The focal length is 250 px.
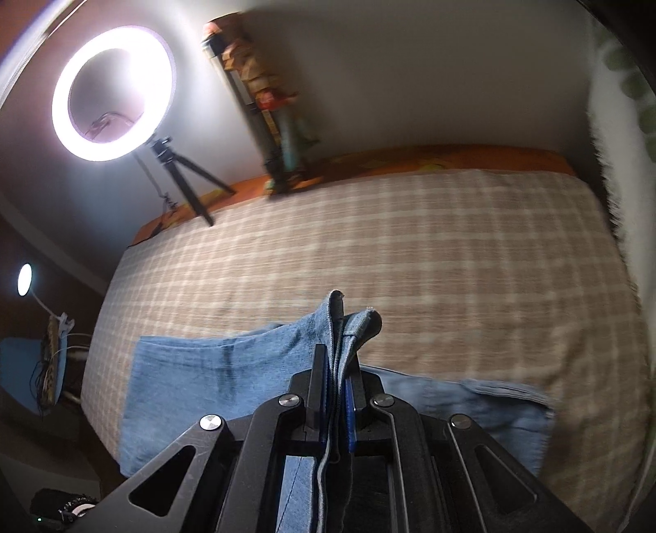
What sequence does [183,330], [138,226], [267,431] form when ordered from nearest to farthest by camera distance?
[267,431]
[183,330]
[138,226]

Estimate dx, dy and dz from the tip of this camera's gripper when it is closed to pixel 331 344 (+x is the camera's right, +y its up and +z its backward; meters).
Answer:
(0.000, 0.008, 0.014)

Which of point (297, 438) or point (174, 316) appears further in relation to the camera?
point (174, 316)

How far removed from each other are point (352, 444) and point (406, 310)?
19.6cm

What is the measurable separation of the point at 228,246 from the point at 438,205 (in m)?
0.324

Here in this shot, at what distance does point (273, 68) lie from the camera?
0.253 meters

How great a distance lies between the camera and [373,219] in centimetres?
32.1

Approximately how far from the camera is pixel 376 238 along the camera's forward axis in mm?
304

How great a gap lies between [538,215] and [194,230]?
0.601 m

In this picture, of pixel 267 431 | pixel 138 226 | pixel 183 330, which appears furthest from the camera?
pixel 138 226

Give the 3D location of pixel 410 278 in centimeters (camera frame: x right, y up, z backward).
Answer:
(8.6, 0.4, -26.4)

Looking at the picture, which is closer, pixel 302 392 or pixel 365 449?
pixel 365 449

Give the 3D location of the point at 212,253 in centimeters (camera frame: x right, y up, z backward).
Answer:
(-20.4, 5.0, -40.4)

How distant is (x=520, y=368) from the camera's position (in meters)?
0.179

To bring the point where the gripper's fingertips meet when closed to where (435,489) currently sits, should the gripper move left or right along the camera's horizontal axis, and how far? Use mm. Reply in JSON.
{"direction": "right", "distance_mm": 24}

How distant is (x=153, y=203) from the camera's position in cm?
59.7

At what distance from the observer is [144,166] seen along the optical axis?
47.1 cm

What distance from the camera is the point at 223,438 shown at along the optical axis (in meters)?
0.061

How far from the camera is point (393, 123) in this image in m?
0.346

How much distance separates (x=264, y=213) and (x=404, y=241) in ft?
0.777

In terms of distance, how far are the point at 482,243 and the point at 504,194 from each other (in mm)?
101

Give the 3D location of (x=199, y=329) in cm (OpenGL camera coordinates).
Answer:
(-19.0, -6.8, -33.1)

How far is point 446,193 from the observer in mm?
304

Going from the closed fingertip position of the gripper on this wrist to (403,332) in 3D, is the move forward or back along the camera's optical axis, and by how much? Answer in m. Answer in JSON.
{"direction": "forward", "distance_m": 0.109}

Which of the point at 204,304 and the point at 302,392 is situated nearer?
the point at 302,392

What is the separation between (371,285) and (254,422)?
223 millimetres

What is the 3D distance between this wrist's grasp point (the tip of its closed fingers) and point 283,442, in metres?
0.066
